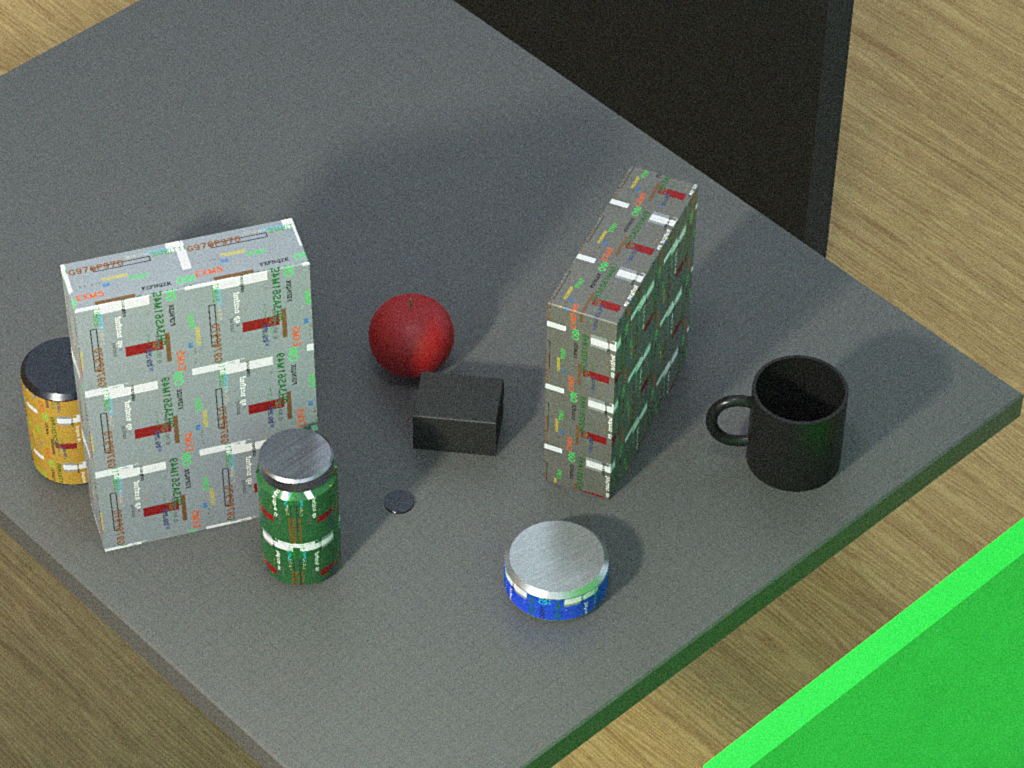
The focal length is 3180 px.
[request] What is the distance between the camera and the jar at pixel (298, 506)?
A) 0.70 m
B) 1.33 m
C) 2.53 m
D) 4.81 m
[reply] C
[request] Where along the depth axis is the point at (515, 656), counting from the camera?
A) 4.53 m
B) 2.55 m
C) 1.44 m
[reply] B
[request] So is the coin at pixel (398, 502) further from the camera than 1.8 m, would you say?
A) Yes
B) No
[reply] A
[request] What's the camera depth reading for the point at (424, 157)?
A) 1.48 m
B) 4.21 m
C) 2.10 m
D) 2.97 m
[reply] D
[request] What's the range from the camera to the point at (313, 537)?
A) 2.56 m
B) 1.18 m
C) 0.55 m
D) 0.25 m
[reply] A
[request] From the camera, how far is the box at pixel (618, 331)?
A) 1.17 m
B) 2.53 m
C) 5.50 m
D) 11.93 m
[reply] B
[request] Give me the depth of the point at (583, 291).
A) 22.76 m
B) 10.97 m
C) 5.28 m
D) 2.55 m
[reply] D
